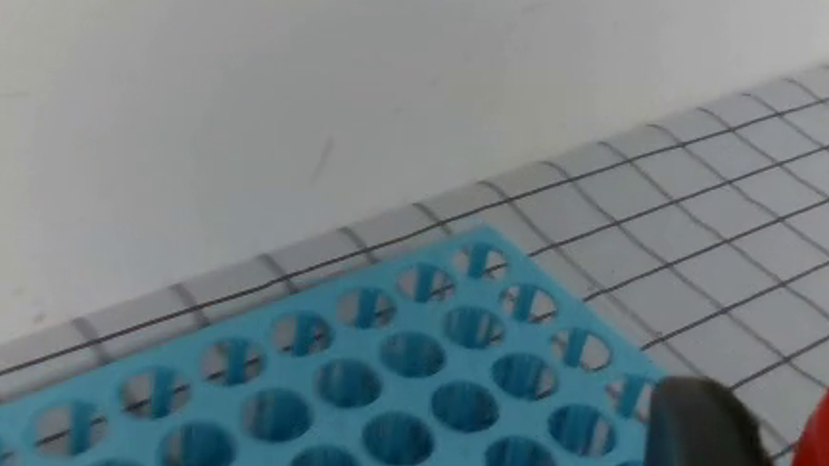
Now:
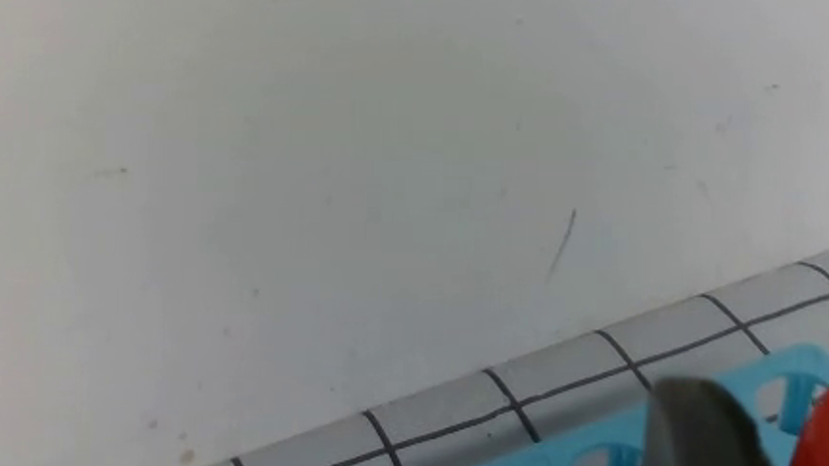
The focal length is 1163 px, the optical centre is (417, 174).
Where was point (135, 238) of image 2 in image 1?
[21, 146]
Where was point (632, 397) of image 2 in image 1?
[366, 271]
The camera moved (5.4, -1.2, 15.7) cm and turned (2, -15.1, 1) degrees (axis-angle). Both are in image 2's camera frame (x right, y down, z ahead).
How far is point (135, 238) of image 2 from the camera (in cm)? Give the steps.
Same point in image 1: (21, 146)
Lens distortion: small
Without the rotation = (21, 146) rotated by (-2, 15.1, -1) degrees = (342, 191)
Shift in x = 342 - 135 = 207 px
Pixels from centre = 342 - 417 = -75 px
Depth = (focal length * move right - pixels from centre * move ahead) / shift = (1163 * 5.4 - (-75) * 15.7) / 207 = (6280.2 - (-1177.5)) / 207 = 7457.7 / 207 = 36.0 cm
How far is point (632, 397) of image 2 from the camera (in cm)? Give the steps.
Same point in image 1: (366, 271)
Lens distortion: small
Without the rotation = (366, 271) rotated by (-2, 15.1, -1) degrees = (679, 313)
Shift in y = 313 - 397 = -84 px
Pixels from centre = 313 - 174 = 139 px
Depth = (focal length * move down - pixels from centre * move ahead) / shift = (1163 * (-1.2) - 139 * 15.7) / (-84) = (-1395.6 - 2182.3) / (-84) = -3577.9 / (-84) = 42.6 cm
